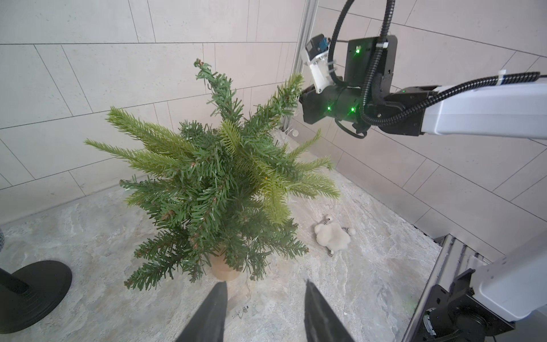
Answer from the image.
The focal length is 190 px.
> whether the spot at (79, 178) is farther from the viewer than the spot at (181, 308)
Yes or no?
Yes
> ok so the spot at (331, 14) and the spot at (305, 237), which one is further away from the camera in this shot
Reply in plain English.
The spot at (331, 14) sits farther back.
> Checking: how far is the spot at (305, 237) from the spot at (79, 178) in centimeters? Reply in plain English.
Best guess: 62.3 cm.
